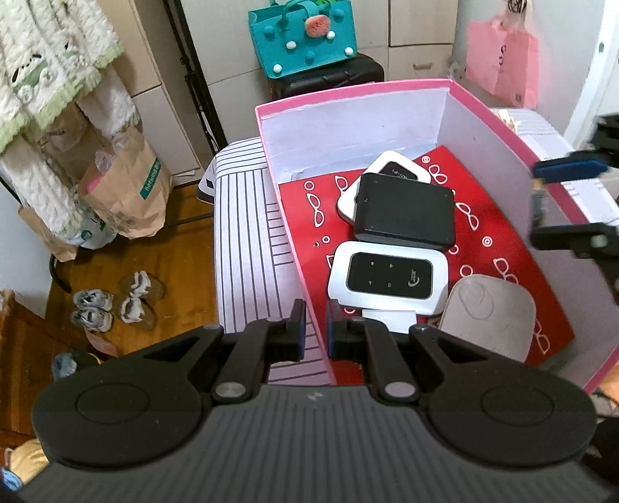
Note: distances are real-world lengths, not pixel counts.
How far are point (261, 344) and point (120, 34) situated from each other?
1142 millimetres

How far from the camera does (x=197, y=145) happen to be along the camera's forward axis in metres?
1.176

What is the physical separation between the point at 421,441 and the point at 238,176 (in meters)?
0.325

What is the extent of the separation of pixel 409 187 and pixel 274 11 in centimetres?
73.1

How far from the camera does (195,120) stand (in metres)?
1.123

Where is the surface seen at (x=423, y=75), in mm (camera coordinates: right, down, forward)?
(499, -734, 1085)

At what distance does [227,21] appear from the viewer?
0.693 metres

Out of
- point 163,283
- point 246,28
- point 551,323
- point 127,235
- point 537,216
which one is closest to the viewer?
point 537,216

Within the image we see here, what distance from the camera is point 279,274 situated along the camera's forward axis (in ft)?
0.818

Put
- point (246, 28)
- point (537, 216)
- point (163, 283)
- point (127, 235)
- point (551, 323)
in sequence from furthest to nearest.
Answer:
point (163, 283), point (127, 235), point (246, 28), point (551, 323), point (537, 216)

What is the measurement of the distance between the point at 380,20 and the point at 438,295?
1073mm

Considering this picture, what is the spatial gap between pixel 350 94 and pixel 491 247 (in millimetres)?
188

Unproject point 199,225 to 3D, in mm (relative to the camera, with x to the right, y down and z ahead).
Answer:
(-482, -54, 1156)

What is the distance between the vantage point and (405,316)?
0.199m

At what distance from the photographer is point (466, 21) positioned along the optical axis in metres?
0.826

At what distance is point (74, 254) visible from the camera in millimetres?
926

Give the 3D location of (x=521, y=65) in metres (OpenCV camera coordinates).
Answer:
(0.663, -0.552, 0.611)

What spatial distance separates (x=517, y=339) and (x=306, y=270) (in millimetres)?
180

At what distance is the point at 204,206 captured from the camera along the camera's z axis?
1212 mm

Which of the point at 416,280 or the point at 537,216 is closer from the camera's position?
the point at 537,216

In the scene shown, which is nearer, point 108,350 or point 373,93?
point 373,93

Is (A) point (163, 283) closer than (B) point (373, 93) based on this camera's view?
No

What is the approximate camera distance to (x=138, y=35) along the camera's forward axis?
26.74 inches
